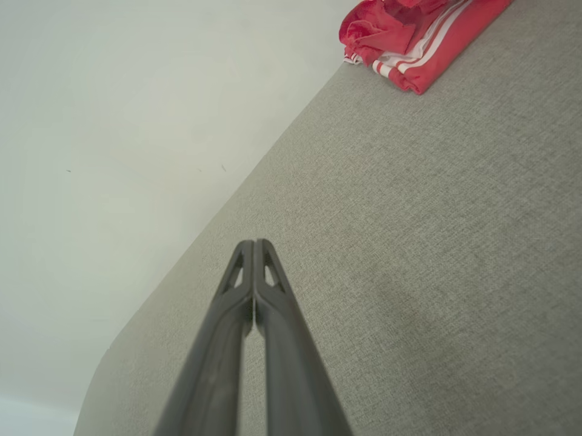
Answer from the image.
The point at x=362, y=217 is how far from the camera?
9.0 in
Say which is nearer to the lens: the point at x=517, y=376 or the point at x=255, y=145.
the point at x=517, y=376
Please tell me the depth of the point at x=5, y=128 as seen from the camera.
19.8 in
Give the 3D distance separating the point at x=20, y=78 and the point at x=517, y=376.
28.5 in
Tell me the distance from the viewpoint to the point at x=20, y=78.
18.7 in
